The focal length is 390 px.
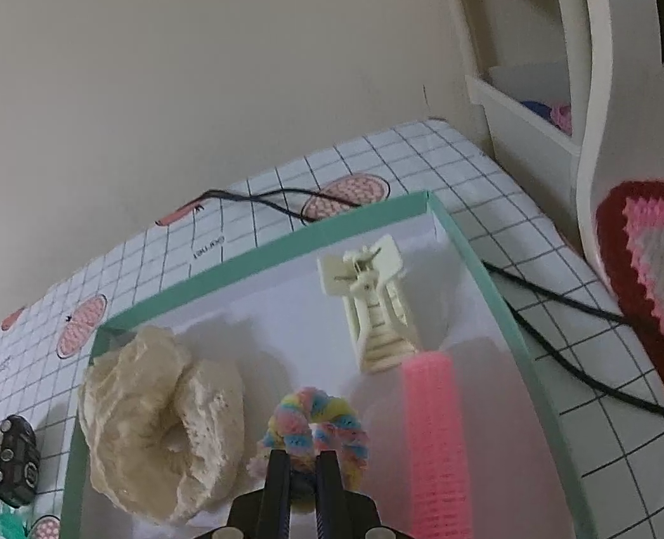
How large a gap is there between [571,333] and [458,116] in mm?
355

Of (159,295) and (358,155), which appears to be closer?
(159,295)

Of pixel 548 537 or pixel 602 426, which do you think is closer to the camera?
pixel 548 537

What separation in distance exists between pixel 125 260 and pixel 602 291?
15.46 inches

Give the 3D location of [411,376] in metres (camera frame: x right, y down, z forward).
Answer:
(0.031, 0.039, 0.142)

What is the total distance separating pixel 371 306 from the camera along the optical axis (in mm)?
157

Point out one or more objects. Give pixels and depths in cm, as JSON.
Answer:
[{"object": "pink comb", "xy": [436, 444], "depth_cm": 12.0}, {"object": "pastel scrunchie", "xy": [316, 419], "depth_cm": 12.0}, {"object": "cream scrunchies", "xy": [158, 419], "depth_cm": 16.6}]

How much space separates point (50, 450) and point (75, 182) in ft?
1.093

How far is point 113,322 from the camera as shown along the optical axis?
235 mm

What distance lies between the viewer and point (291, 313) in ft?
0.702

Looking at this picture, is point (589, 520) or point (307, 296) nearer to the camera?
point (589, 520)

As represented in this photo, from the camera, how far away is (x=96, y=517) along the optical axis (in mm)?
153

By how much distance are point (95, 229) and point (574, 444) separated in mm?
542

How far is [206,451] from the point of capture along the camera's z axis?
14.9 cm

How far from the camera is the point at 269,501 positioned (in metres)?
0.082

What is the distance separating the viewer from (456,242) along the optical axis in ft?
0.609

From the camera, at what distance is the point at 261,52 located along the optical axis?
0.366 m

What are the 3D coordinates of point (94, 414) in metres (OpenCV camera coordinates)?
(-0.122, 0.069, 0.162)
